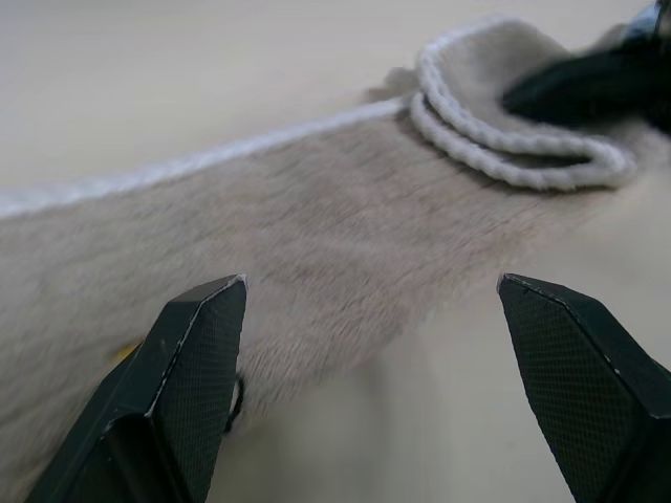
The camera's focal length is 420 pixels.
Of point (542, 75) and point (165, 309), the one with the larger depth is point (542, 75).
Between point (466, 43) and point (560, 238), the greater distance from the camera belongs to point (466, 43).
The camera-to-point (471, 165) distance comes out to 18.2 centimeters.
